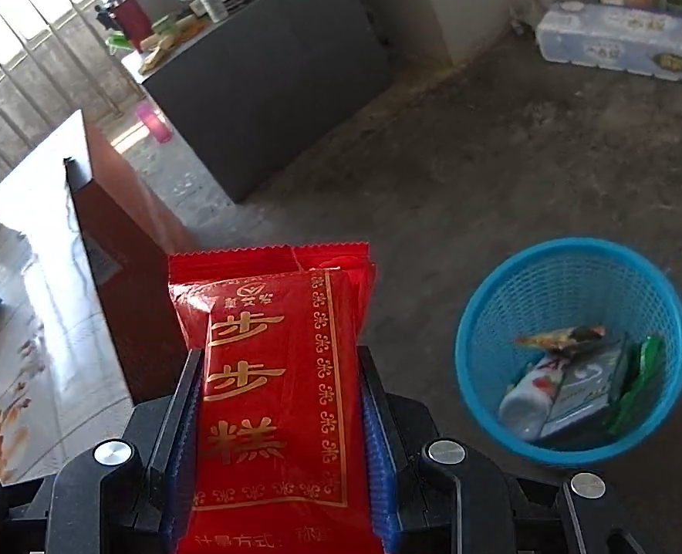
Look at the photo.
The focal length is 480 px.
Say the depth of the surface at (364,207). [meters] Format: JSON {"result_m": 0.98}
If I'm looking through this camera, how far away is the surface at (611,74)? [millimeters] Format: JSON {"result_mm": 910}
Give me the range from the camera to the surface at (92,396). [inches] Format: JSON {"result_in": 10}
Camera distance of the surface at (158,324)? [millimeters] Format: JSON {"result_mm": 798}
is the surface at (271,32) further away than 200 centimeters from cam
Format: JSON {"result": false}
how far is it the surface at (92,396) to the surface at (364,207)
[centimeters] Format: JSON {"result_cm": 77}
